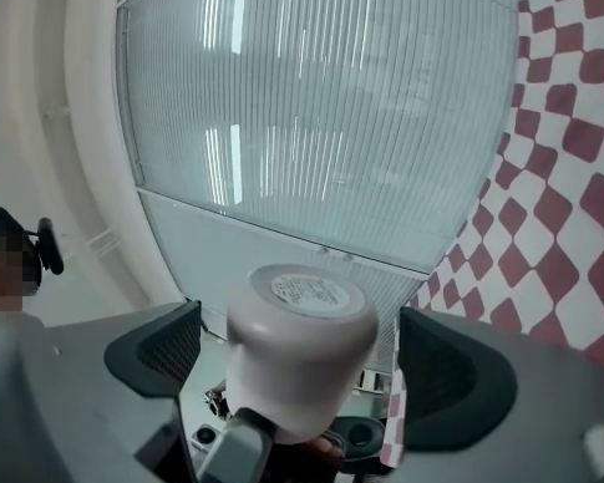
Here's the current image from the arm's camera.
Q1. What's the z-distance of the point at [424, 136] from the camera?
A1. 404 millimeters

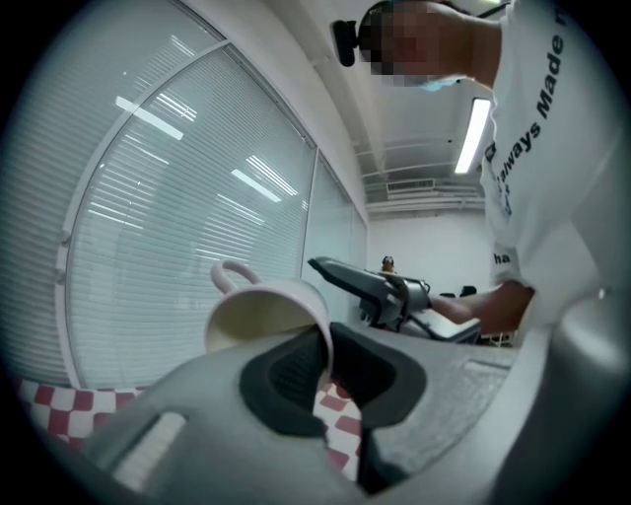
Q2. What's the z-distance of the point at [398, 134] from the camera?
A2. 1853 millimeters

